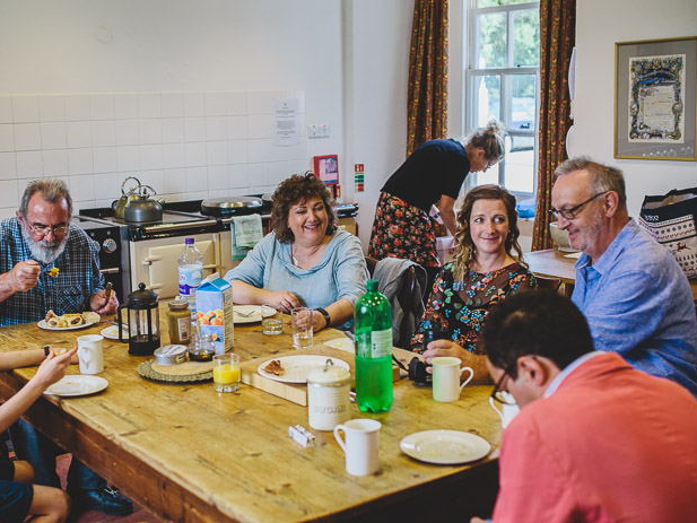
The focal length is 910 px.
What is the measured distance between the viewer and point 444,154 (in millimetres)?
5037

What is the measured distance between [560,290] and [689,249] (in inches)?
31.0

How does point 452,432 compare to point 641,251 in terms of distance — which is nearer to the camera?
point 452,432

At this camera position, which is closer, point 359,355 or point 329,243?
point 359,355

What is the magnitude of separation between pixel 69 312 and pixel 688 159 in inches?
116

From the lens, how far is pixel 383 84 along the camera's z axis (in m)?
6.68

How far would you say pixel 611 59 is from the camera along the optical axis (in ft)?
15.3

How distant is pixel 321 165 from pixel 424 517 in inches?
186

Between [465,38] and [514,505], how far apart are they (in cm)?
580

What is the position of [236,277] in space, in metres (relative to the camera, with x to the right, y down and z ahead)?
(-0.46, 0.07, 3.73)

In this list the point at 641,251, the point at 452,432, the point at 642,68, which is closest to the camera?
the point at 452,432

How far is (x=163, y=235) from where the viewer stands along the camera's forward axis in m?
5.05

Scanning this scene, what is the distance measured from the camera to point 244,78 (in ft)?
19.8

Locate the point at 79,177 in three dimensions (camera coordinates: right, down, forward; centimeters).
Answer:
(-160, -50, 535)

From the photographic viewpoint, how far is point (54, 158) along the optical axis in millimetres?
5237

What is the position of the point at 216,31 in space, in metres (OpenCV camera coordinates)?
(-0.86, -1.49, 5.87)

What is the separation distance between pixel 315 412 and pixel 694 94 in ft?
9.86

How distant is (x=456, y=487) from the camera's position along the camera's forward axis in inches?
78.4

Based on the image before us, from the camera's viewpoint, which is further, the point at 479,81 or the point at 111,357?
the point at 479,81

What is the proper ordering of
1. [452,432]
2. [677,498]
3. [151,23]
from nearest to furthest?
[677,498] < [452,432] < [151,23]

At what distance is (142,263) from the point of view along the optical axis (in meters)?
4.94

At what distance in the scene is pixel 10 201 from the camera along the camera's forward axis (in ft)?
16.7

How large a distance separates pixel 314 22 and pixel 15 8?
2.13 m
